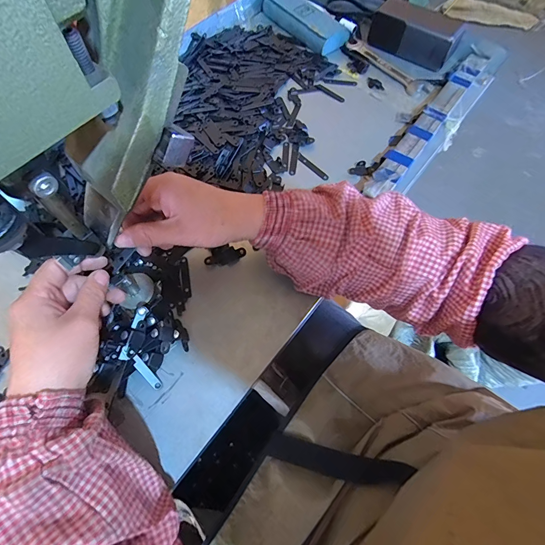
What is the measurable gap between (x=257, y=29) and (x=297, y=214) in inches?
17.43

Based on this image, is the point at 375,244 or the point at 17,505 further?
the point at 375,244

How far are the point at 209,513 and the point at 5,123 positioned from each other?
2.236ft

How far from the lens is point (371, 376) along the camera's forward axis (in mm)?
513

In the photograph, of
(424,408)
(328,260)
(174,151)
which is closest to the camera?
(174,151)

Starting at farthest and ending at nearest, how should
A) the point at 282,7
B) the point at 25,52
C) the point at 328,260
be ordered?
the point at 282,7 → the point at 328,260 → the point at 25,52

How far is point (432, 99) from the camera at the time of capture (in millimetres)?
495

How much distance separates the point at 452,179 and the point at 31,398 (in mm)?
1788

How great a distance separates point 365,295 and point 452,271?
8.0cm

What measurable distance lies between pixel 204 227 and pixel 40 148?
0.493 ft

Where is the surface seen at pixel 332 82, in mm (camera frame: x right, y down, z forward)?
(92, -292, 502)

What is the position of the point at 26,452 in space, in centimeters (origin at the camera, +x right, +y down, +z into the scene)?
(-15.1, 11.0, 20.1)

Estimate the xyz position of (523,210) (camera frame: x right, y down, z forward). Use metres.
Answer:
(1.154, -0.292, 1.585)

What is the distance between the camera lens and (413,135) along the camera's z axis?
0.434 metres

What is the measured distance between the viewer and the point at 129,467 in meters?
0.248

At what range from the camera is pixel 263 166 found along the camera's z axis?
1.405 ft

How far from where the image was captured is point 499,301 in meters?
0.290

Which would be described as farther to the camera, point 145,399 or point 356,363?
point 356,363

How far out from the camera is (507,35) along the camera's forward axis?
74.56 inches

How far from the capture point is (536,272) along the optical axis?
277mm

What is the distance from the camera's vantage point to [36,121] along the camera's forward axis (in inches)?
5.05

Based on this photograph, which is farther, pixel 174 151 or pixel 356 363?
pixel 356 363

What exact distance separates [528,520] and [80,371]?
0.297 metres
